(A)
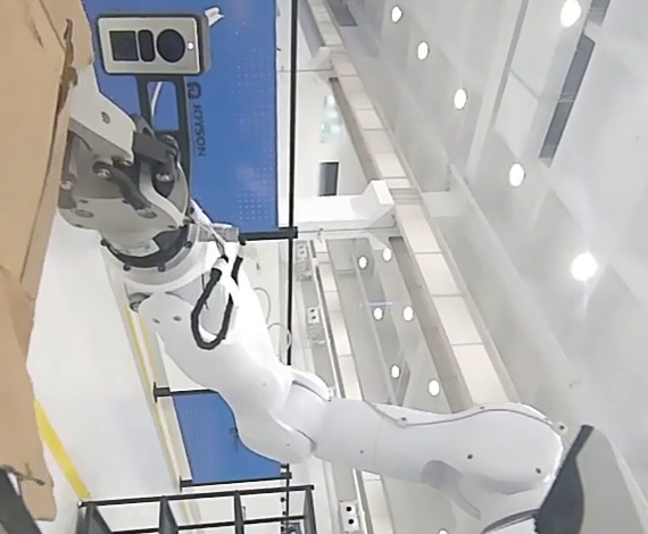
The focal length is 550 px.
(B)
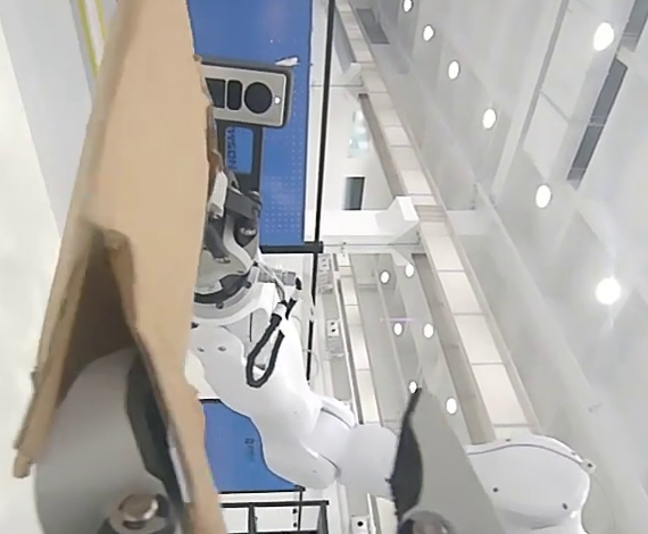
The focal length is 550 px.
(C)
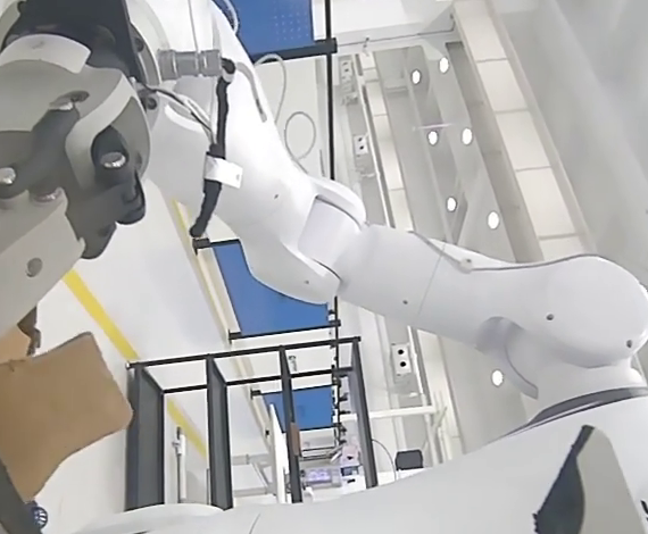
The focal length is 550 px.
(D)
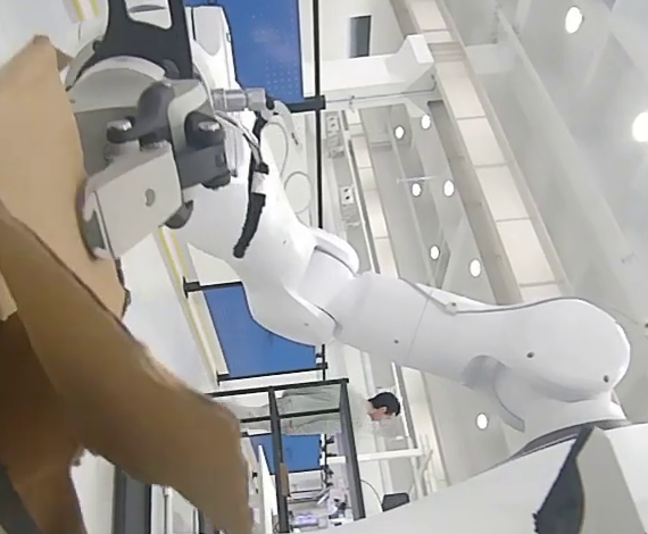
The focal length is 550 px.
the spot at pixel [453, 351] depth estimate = 56 centimeters
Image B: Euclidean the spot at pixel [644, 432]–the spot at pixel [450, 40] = 510 centimeters
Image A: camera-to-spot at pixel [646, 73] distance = 464 centimeters
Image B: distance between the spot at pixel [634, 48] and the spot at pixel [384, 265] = 364 centimeters
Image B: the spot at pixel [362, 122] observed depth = 827 centimeters
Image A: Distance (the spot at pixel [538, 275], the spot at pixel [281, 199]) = 323 centimeters
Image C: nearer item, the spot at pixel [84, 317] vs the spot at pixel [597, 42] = The spot at pixel [84, 317]
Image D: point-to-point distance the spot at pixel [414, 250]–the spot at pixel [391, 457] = 256 centimeters
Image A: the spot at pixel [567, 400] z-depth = 493 centimeters
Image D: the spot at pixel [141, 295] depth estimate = 319 centimeters
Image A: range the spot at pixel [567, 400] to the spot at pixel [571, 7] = 337 centimeters
